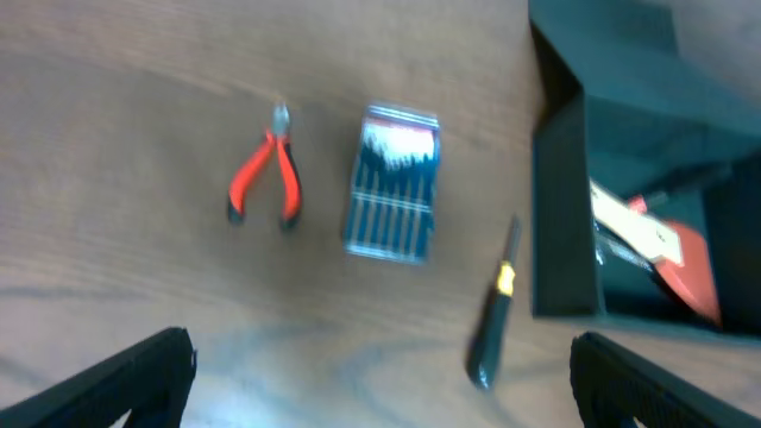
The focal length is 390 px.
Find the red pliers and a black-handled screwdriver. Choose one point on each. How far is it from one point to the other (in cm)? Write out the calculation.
Red pliers: pixel (278, 132), depth ~ 33.1 cm
Black-handled screwdriver: pixel (482, 364), depth ~ 29.9 cm
Gap across the image ~ 25.0 cm
Depth gap = 33.1 - 29.9 = 3.2 cm
Straight-line distance = sqrt(gap across the image**2 + depth gap**2) = sqrt(25.0**2 + 3.2**2) = 25.2 cm
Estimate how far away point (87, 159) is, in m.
0.300
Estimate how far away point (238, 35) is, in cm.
35.9
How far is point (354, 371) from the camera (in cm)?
29.0
